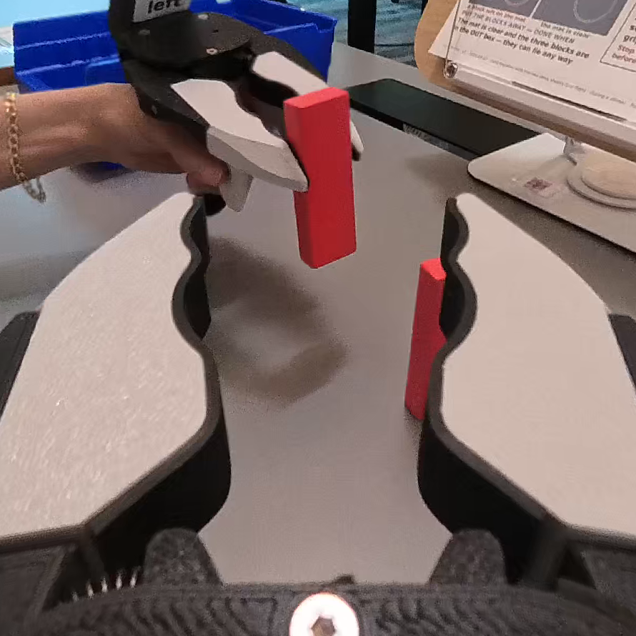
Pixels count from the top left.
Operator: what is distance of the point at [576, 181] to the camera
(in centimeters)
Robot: 48.6 cm
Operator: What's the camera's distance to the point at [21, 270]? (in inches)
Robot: 16.0 in
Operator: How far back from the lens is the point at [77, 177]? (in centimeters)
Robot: 51.7 cm
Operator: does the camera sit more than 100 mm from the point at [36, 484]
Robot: no
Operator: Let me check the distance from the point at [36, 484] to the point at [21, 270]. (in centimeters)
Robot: 38.5 cm
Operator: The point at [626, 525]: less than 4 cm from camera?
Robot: no
